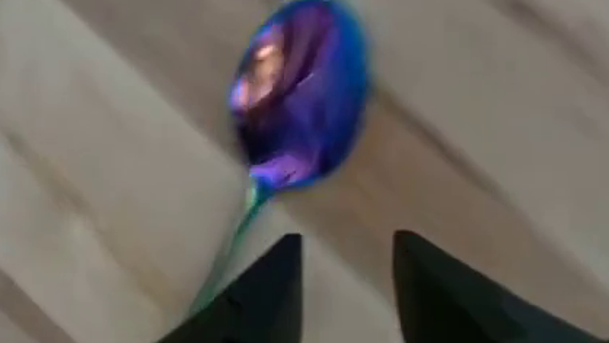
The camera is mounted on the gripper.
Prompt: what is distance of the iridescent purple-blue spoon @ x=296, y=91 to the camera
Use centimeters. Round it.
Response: Estimated at 11 centimeters.

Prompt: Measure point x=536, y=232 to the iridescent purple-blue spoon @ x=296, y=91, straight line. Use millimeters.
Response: I'd say 70 millimeters.

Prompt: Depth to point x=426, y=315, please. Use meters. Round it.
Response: I'd say 0.08 meters.

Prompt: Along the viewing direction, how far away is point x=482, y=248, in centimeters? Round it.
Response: About 12 centimeters from the camera.

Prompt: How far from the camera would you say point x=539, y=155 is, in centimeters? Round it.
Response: Somewhere near 12 centimeters.

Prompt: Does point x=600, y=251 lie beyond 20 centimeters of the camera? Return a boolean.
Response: False

